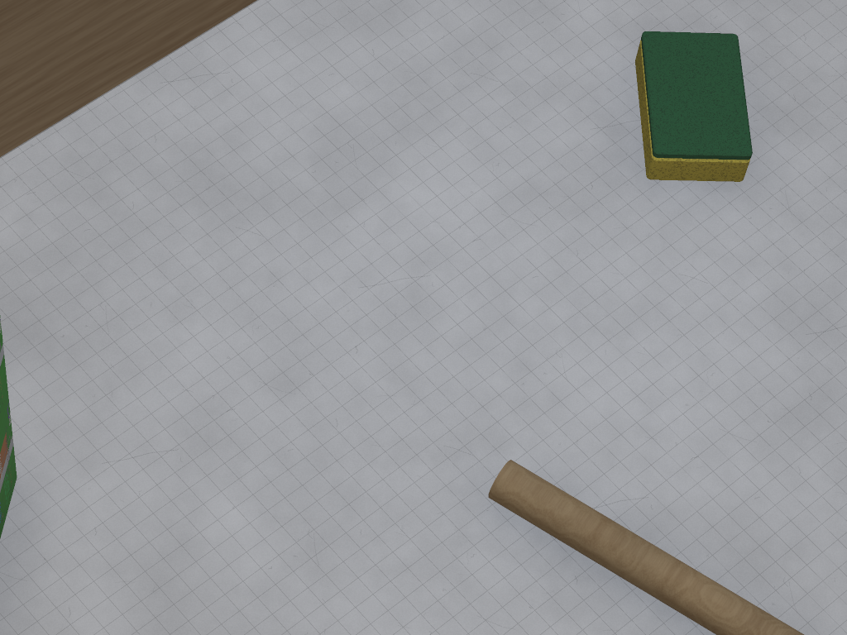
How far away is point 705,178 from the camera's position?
5.119ft

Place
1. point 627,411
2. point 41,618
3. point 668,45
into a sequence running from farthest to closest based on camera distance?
point 668,45
point 627,411
point 41,618

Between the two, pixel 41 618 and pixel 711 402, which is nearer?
pixel 41 618

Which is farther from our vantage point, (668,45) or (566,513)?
(668,45)

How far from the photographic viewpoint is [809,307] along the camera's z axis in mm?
1523

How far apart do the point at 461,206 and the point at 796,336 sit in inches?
8.55

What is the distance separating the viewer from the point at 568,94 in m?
1.591

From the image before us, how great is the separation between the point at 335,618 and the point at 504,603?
0.095 meters

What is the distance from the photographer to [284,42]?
5.226ft

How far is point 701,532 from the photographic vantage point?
1436 mm

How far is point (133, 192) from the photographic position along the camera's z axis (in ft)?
4.998

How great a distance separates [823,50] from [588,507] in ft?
1.273

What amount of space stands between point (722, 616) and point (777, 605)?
4.7 centimetres

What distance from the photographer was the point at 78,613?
1.376m

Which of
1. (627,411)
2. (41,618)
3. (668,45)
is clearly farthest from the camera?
(668,45)

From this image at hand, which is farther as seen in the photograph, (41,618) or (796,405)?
(796,405)

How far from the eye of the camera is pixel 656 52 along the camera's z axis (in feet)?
5.171

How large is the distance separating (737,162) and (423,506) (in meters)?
0.303

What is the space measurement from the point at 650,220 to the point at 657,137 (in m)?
0.051

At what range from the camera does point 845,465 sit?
4.816ft

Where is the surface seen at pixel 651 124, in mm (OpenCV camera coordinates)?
(140, -118, 1547)

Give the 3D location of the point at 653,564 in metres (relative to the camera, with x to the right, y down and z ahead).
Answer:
(0.127, 0.136, 1.394)

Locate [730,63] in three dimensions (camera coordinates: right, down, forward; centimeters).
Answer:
(19.2, -15.9, 157.7)
